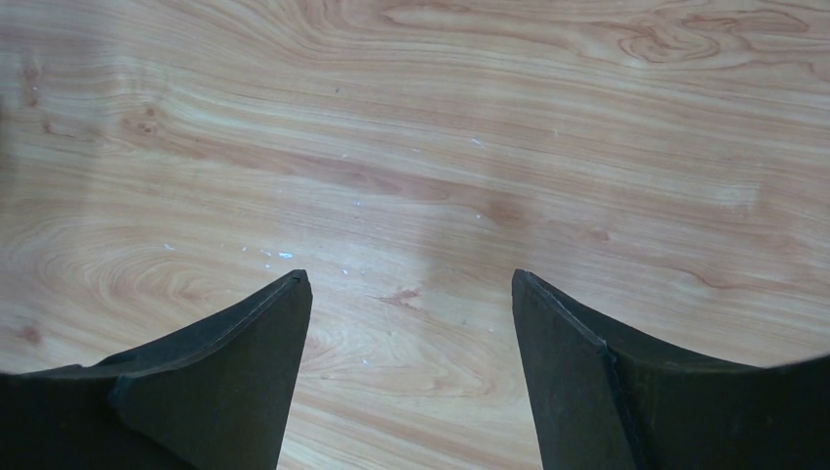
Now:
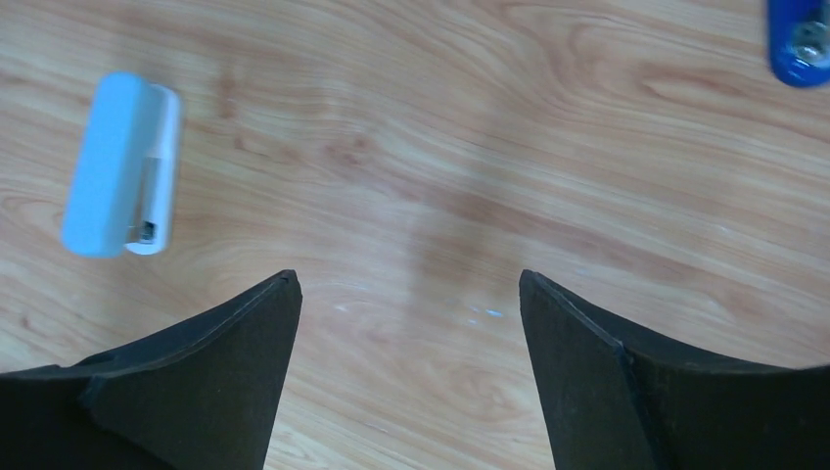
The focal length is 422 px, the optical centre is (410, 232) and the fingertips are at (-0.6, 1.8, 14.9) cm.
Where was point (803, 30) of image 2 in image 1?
out of view
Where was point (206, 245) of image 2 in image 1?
[30, 229]
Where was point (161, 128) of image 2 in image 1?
out of view
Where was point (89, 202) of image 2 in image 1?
out of view
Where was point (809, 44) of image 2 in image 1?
out of view
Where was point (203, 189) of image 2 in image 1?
[20, 176]
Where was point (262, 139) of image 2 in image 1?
[66, 121]
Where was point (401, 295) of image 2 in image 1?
[204, 250]
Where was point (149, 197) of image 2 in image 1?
out of view
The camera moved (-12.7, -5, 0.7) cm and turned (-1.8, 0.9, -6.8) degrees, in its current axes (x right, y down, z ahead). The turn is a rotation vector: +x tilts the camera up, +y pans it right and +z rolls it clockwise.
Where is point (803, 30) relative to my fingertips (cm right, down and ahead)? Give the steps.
Same point in image 1: out of view, so can't triangulate
Depth ≈ 20.2 cm
Right of the camera ≈ 19.0 cm
Down from the camera ≈ -9.8 cm
From the fingertips = (right, down, depth) − fingertips = (19.0, -9.8, 20.2) − (-0.6, 1.8, 14.9) = (19.6, -11.6, 5.3) cm
Between the fingers? no
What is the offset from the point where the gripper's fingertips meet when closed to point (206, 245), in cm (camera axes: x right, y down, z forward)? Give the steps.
Same point in image 1: (30, 229)
Lens distortion: small
With the camera's turn undone = (30, 229) rotated by (1.8, -0.9, 6.8) degrees = (21, 169)
Parallax in x = 21 − 206 = -185 px
Pixels from centre = 21 − 410 = -389 px
Depth = (focal length × move right − pixels from centre × move ahead) ÷ parallax = (422 × (-12.7) − (-389) × 0.7) ÷ (-185) = (-5359.4 − (-272.3)) ÷ (-185) = -5087.1 ÷ (-185) = 27.5 cm
Right of the camera ≈ -13.5 cm
Down from the camera ≈ 0.8 cm
From the fingertips = (right, down, depth) − fingertips = (-13.5, 0.8, 27.5) − (-0.6, 1.8, 14.9) = (-12.9, -1.0, 12.6) cm
Between the fingers? no
